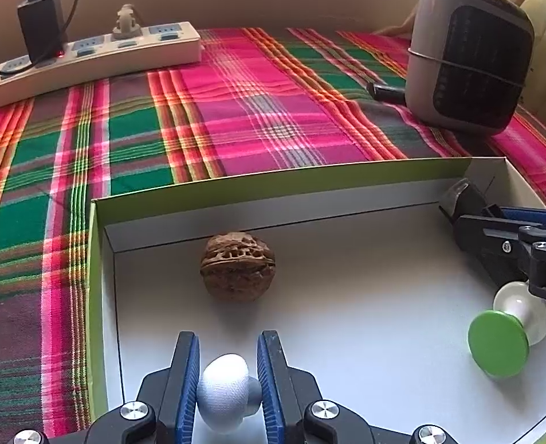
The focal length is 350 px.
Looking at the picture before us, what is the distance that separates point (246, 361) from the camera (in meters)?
0.13

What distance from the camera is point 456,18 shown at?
0.670 feet

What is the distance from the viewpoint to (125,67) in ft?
0.94

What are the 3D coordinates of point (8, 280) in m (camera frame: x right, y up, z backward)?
(-0.128, -0.026, -0.135)

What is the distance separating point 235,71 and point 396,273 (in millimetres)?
236

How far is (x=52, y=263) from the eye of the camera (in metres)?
0.15

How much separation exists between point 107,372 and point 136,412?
0.04 meters

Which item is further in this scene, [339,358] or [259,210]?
[259,210]

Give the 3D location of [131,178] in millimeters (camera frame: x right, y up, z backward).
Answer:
(-80, 26, -189)

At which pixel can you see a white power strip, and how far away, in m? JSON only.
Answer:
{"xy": [89, 55], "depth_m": 0.270}

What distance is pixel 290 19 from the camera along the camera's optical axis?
0.47 m

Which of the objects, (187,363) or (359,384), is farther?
(359,384)

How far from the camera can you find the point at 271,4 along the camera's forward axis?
1.478ft

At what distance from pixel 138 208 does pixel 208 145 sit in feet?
0.30

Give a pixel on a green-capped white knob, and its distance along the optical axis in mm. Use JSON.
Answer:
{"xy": [505, 336], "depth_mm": 116}

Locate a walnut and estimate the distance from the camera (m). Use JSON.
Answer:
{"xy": [238, 267], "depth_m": 0.131}

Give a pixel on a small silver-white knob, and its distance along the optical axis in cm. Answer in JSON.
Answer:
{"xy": [227, 393], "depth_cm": 9.3}

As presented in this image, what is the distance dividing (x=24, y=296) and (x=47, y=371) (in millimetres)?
41

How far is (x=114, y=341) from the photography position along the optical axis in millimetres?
119

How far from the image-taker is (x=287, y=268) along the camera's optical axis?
158mm

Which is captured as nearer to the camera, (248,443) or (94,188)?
(248,443)
